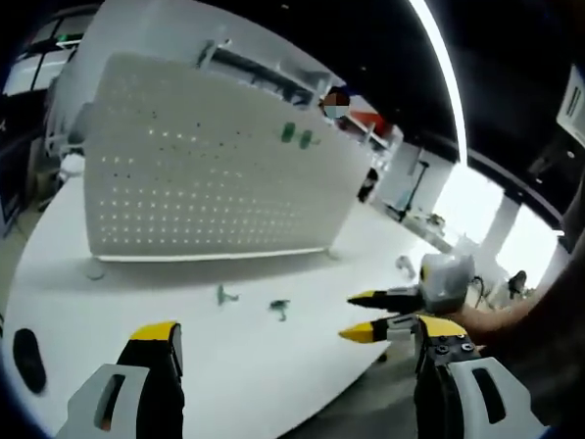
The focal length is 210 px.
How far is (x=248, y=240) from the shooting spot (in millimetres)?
496

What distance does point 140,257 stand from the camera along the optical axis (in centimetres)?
34.0

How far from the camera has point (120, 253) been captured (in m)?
0.30

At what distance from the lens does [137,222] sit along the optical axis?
0.31 m

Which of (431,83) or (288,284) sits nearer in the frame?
(288,284)

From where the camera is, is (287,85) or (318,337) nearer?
(318,337)

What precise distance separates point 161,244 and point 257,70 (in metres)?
2.62

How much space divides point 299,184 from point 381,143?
174.73 inches

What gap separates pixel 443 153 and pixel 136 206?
618.5 cm

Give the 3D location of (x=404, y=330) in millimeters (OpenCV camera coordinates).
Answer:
(141, 140, 209)

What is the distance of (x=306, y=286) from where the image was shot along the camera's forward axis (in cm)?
50.0

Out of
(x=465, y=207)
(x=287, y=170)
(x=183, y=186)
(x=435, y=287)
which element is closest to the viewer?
(x=435, y=287)

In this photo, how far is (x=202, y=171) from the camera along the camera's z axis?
346 millimetres

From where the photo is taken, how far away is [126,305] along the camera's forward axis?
0.796 ft

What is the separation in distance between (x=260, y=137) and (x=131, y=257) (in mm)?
355

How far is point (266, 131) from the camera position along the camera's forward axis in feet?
1.23

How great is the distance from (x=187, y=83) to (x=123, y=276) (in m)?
0.35

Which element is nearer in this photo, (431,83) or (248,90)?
(248,90)

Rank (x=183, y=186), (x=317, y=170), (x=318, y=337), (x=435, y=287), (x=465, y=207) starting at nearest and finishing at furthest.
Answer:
(x=435, y=287) → (x=183, y=186) → (x=318, y=337) → (x=317, y=170) → (x=465, y=207)

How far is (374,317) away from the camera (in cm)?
46.9

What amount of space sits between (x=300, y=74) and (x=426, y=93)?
2232mm

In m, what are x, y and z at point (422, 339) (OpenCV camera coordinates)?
(0.065, 0.059, 0.076)

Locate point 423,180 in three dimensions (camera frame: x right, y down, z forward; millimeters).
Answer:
(3493, -1060, 4711)
